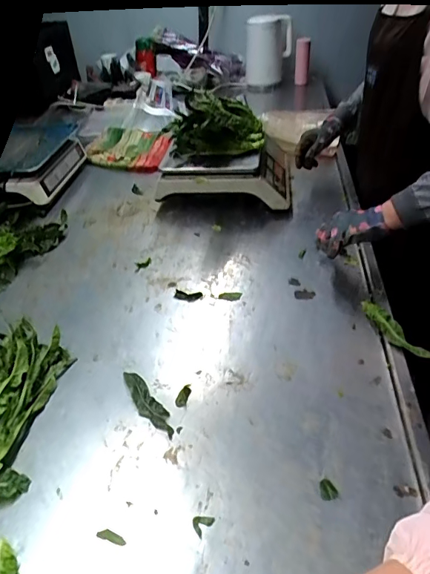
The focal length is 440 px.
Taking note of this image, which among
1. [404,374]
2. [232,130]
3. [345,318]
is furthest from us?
[232,130]

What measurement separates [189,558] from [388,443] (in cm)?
26.8

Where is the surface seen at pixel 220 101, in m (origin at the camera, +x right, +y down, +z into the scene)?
(0.014, -0.452, 1.073)

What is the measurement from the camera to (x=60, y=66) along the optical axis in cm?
193.5

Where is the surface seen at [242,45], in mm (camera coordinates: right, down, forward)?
(119, -1035, 1884)

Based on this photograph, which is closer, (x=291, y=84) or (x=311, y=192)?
(x=311, y=192)

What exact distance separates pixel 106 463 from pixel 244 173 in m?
0.66

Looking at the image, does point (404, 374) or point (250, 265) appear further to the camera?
point (250, 265)

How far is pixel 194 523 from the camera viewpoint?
48.2 cm

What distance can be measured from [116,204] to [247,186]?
34.2 cm

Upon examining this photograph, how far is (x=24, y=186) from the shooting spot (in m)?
1.05

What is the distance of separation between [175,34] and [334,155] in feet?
4.25

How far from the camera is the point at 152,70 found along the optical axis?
1911 mm

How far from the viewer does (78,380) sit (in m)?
0.66

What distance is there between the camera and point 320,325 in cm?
71.8

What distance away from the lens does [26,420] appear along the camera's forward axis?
0.59 m

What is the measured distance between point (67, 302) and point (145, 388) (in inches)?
10.28

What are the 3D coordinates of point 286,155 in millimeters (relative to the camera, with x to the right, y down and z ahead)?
(195, -358, 1196)

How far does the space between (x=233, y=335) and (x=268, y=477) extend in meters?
0.24

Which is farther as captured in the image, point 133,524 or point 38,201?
point 38,201

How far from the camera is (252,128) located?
1032 mm

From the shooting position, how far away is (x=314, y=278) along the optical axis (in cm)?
81.5

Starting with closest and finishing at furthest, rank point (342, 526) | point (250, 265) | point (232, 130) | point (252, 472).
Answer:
1. point (342, 526)
2. point (252, 472)
3. point (250, 265)
4. point (232, 130)
